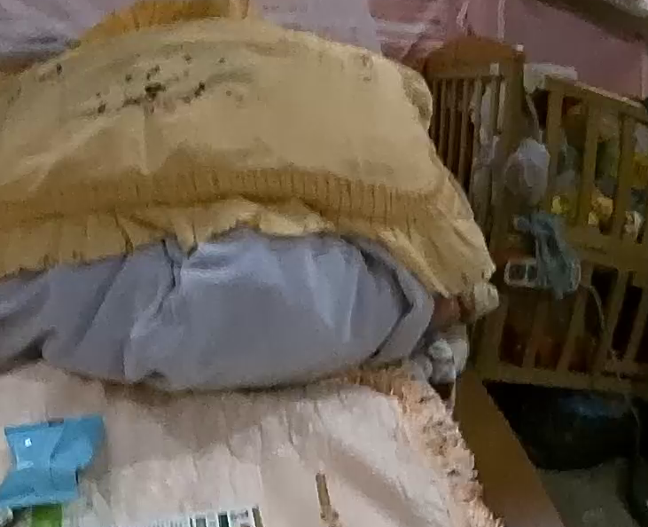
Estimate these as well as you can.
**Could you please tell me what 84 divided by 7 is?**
84 divided by 7 is 12.

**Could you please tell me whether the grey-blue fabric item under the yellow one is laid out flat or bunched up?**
Bunched up

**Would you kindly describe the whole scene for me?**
A yellow fabric item with dark specks rests on top of a puffy grey-blue one, with a pale, creased surface in front of them. A small bright blue packet lies at the lower left. On the right, a wooden crib with slatted sides has various things inside it and hanging from it.

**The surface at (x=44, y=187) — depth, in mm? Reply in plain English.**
The distance between the lens and the surface at (x=44, y=187) is 484 millimeters.

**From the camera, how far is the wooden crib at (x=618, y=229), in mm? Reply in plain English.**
The z-distance from the camera to the wooden crib at (x=618, y=229) is 1012 millimeters.

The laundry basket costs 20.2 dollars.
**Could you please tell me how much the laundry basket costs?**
The laundry basket costs 20.2 dollars.

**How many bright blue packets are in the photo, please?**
One

